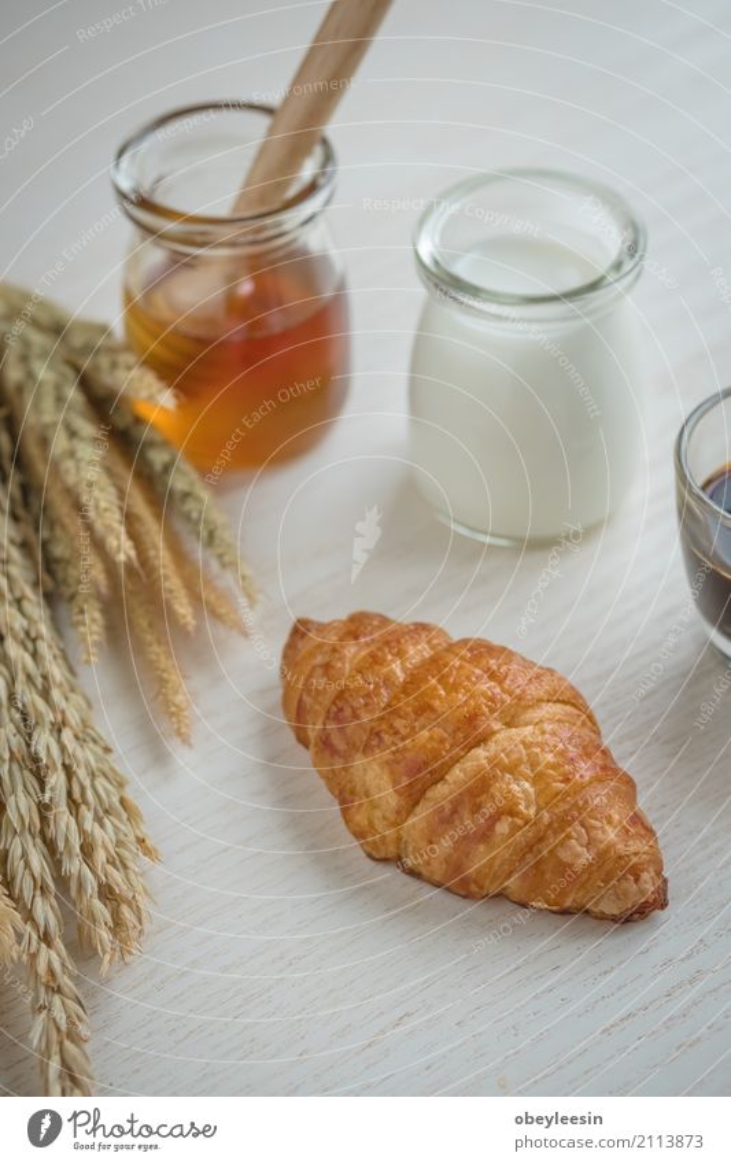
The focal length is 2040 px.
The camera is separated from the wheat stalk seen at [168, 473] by fifty-five centimetres.
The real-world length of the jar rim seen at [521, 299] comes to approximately six centimetres.
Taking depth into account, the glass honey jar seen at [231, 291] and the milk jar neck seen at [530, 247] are eight centimetres apart.
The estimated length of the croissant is eleven centimetres.
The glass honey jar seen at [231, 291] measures six centimetres across.
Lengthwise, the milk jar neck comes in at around six centimetres.
